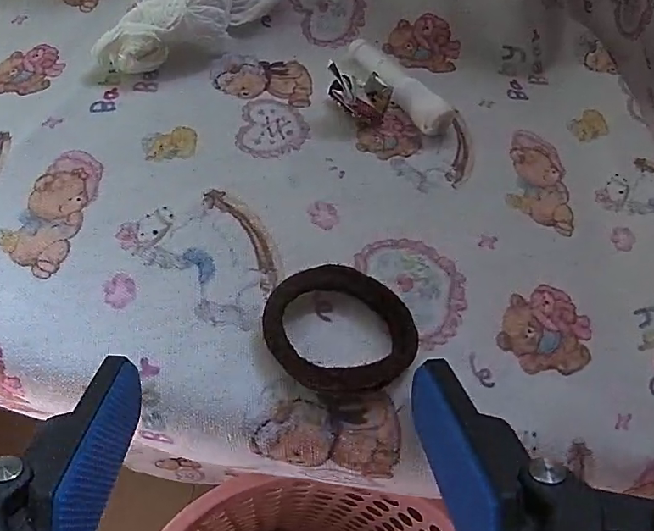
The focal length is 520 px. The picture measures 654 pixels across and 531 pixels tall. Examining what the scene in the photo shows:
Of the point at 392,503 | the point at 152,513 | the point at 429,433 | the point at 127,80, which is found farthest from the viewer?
the point at 152,513

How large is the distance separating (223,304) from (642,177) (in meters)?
0.169

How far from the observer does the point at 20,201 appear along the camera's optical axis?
146mm

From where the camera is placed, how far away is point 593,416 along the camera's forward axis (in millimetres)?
135

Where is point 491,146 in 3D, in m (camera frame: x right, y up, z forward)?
(0.063, 0.044, 0.187)

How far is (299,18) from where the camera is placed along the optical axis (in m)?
0.205

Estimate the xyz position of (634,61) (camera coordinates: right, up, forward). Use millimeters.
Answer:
(162, 101, 221)

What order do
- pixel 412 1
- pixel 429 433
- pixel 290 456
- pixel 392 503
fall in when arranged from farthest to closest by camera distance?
1. pixel 392 503
2. pixel 412 1
3. pixel 290 456
4. pixel 429 433

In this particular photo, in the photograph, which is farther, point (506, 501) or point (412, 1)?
point (412, 1)

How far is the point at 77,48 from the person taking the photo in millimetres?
186

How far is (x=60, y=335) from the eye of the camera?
126 mm

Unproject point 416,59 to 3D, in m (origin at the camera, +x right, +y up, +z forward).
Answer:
(0.040, 0.087, 0.209)

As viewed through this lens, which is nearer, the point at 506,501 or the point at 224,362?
the point at 506,501

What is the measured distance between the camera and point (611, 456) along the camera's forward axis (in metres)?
0.131

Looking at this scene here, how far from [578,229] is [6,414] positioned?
57.0cm

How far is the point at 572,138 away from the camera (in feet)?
0.647

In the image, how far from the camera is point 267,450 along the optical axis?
12.6 centimetres

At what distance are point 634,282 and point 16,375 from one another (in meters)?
0.196

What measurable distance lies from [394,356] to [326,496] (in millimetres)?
286

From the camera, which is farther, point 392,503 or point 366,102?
point 392,503

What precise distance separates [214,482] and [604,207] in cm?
38.4

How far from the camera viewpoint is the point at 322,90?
190mm

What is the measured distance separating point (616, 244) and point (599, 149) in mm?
47
